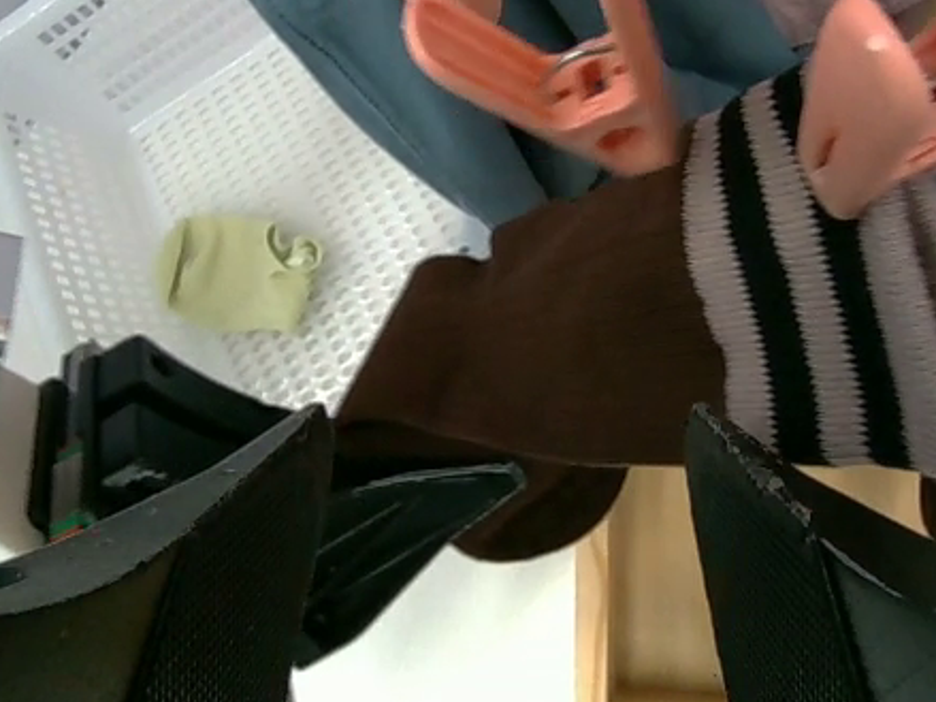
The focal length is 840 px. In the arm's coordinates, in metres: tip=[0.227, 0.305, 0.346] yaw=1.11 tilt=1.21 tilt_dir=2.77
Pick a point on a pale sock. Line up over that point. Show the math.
Pale sock: pixel (239, 267)
Going straight down, the gripper lands at: (609, 503)
Gap right in the image ≈ -0.245 m
Gap up in the image ≈ 0.162 m
Image right, in the arm's axes = (cos(yaw), sin(yaw)) = (cos(1.11), sin(1.11)) = (0.445, 0.896)
Image up, in the arm's axes = (-sin(yaw), cos(yaw)) = (-0.896, 0.445)
Move = gap right × image right + gap up × image up = -0.245 × (0.445, 0.896) + 0.162 × (-0.896, 0.445) = (-0.254, -0.147) m
New position = tip + move = (0.227, 0.305) + (-0.254, -0.147) = (-0.027, 0.158) m
Distance to move = √((-0.254)² + (-0.147)²) = 0.293 m
Already lined up (within 0.02 m)? 0.293 ≥ 0.02, so no
